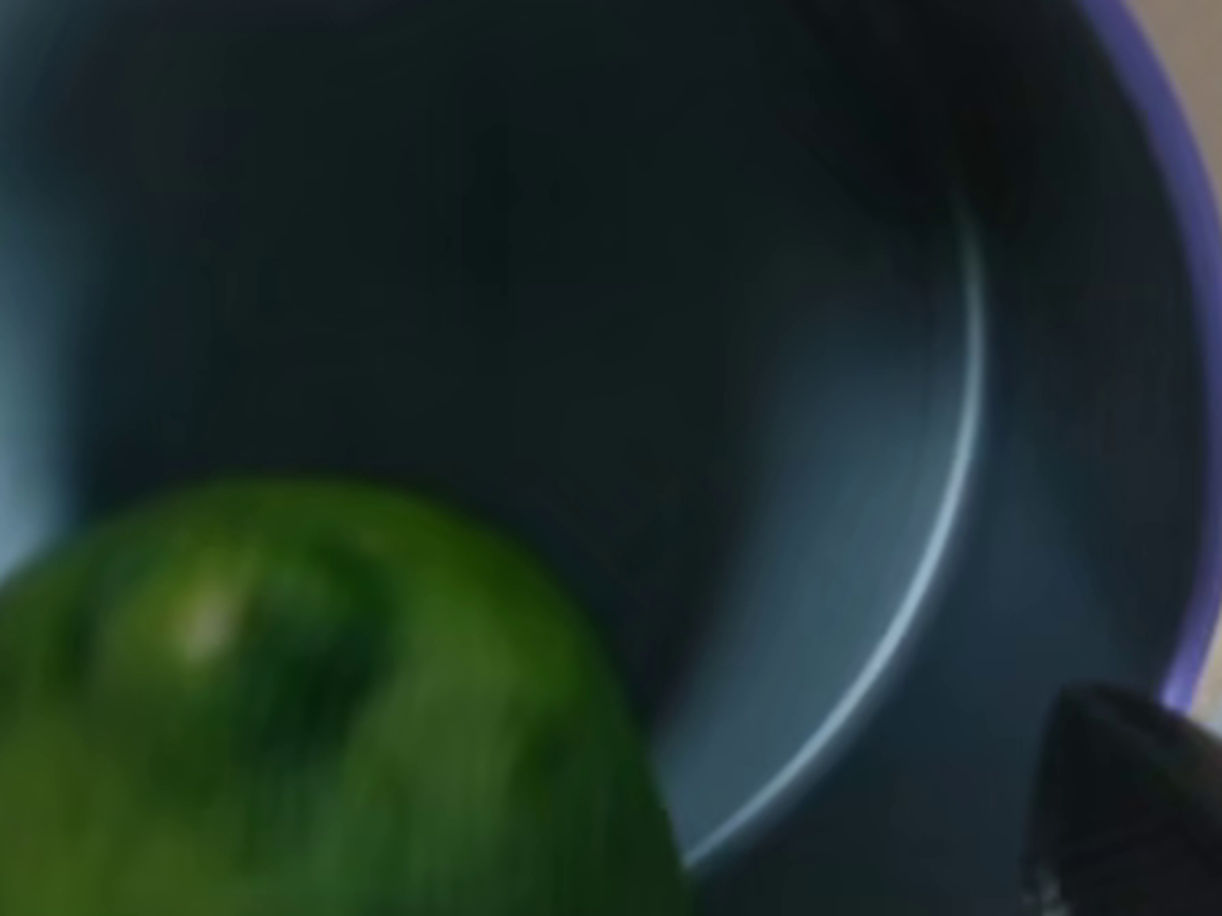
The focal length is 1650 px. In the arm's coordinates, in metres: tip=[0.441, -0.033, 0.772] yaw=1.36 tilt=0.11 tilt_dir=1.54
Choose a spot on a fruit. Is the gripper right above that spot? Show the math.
Fruit: pixel (293, 799)
Spot straight below the gripper: (420, 830)
Error right in the picture ~ -0.010 m
Error up in the picture ~ 0.012 m
Picture right, in the arm's axes = (cos(yaw), sin(yaw)) = (cos(1.36), sin(1.36)) = (0.209, 0.978)
Picture up, in the arm's axes = (-sin(yaw), cos(yaw)) = (-0.978, 0.209)
Move = error right * picture right + error up * picture up = -0.010 * (0.209, 0.978) + 0.012 * (-0.978, 0.209) = (-0.014, -0.007) m
Target = tip + move = (0.441, -0.033) + (-0.014, -0.007) = (0.427, -0.040) m
Distance to move = sqrt((-0.014)**2 + (-0.007)**2) = 0.016 m
Lined up (within 0.02 m)? 0.016 < 0.02, so yes
